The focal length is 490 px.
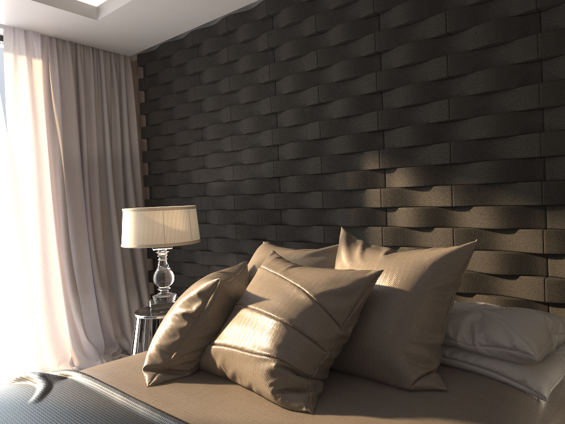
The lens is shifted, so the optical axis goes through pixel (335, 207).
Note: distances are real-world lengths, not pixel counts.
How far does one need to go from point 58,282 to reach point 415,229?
263cm

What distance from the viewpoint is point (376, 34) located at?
247 cm

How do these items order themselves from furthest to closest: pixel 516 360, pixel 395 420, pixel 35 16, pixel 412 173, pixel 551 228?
1. pixel 35 16
2. pixel 412 173
3. pixel 551 228
4. pixel 516 360
5. pixel 395 420

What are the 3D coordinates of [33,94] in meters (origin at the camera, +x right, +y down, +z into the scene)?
(-2.13, -0.80, 3.42)

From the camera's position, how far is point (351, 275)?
1.66 meters

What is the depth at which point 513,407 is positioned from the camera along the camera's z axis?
150 cm

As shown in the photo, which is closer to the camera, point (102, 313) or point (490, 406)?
point (490, 406)

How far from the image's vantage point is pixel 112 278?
387cm

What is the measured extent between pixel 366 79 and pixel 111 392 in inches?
71.8

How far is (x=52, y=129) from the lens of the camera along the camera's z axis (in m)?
3.50

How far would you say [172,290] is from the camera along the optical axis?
12.7 feet

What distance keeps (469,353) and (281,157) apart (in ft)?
5.67

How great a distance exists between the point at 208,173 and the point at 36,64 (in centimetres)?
143

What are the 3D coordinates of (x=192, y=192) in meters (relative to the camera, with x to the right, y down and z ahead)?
(-1.07, -0.11, 3.61)

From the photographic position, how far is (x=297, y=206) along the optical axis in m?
2.94

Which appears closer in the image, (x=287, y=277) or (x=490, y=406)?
(x=490, y=406)

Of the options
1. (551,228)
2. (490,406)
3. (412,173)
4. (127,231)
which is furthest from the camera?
(127,231)

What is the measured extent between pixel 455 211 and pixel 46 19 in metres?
2.92

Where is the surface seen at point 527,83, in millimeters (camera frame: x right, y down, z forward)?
(803, -517, 2031)

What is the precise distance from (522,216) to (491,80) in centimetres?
60

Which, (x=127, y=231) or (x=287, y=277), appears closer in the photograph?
(x=287, y=277)

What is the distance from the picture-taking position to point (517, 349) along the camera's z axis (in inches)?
63.7

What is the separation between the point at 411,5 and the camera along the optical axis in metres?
2.33
